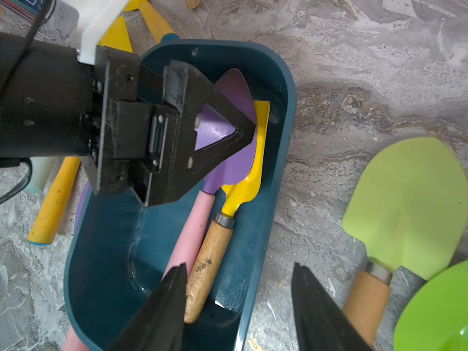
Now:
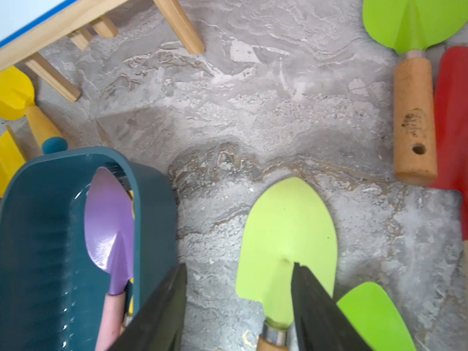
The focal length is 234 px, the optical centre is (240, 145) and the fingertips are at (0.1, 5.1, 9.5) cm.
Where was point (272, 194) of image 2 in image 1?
[402, 148]
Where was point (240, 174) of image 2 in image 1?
[366, 121]
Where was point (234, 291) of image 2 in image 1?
[334, 226]
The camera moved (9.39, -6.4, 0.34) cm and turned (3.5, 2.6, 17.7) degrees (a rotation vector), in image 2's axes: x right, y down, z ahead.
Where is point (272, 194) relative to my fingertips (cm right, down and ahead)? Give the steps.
Match in image 1: (402, 148)
Lens distortion: small
With the camera's turn undone = (402, 148) rotated by (-3.5, -2.6, -17.7) degrees = (382, 116)
Shift in x = 382 − 272 = 110 px
Pixels from centre = 382 − 240 = 142 px
Depth = (focal length × move right − pixels from centre × move ahead) ÷ shift = (234 × 9.39 − 142 × 0.34) ÷ 110 = (2197.26 − 48.28) ÷ 110 = 2148.98 ÷ 110 = 19.5 cm
Right of the camera ≈ 2.6 cm
Down from the camera ≈ 3.8 cm
From the fingertips = (right, down, depth) − fingertips = (2.6, 3.8, 19.5) − (0.1, 5.1, 9.5) = (2.5, -1.3, 10.0) cm
Between the fingers? no
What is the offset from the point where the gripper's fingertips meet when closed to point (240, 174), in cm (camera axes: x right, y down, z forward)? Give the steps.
Match in image 1: (366, 121)
Lens distortion: small
With the camera's turn undone = (366, 121) rotated by (-3.5, -2.6, -17.7) degrees = (341, 101)
Shift in x = 341 − 240 = 101 px
Pixels from centre = 341 − 240 = 101 px
Depth = (focal length × move right − pixels from centre × move ahead) ÷ shift = (234 × 9.39 − 101 × 0.34) ÷ 101 = (2197.26 − 34.34) ÷ 101 = 2162.92 ÷ 101 = 21.4 cm
Right of the camera ≈ 0.0 cm
Down from the camera ≈ 2.5 cm
From the fingertips = (right, down, depth) − fingertips = (0.0, 2.5, 21.4) − (0.1, 5.1, 9.5) = (-0.1, -2.6, 11.9) cm
Between the fingers? no
